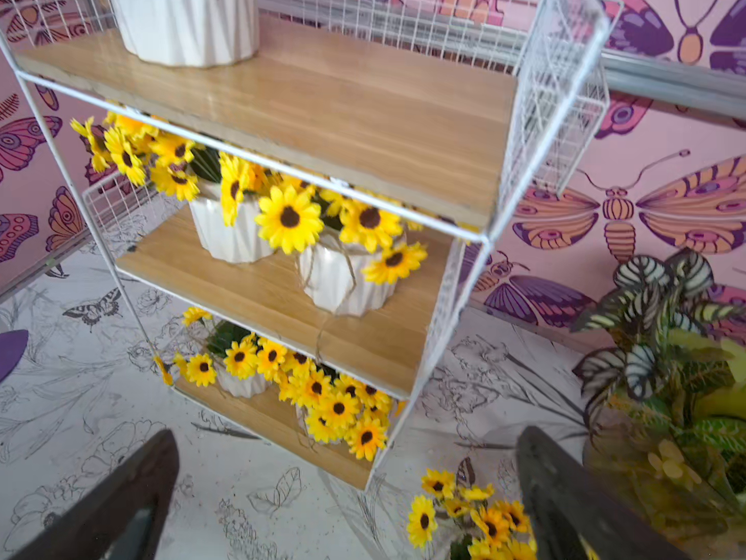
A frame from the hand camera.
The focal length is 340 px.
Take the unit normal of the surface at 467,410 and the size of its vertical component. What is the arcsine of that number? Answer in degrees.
Around 90 degrees.
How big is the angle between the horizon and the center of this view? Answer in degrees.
Around 48 degrees.
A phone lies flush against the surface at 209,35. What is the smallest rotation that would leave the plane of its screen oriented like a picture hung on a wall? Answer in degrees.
Around 1 degree.
